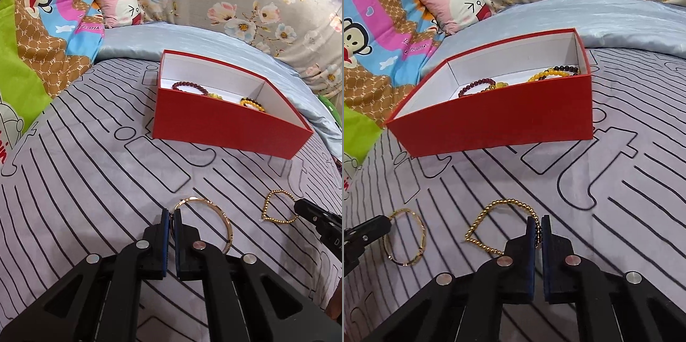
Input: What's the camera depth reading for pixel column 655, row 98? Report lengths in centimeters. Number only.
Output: 17.8
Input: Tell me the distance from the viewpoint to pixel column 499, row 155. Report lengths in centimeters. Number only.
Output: 19.2
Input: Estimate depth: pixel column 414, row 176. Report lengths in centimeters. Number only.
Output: 21.9
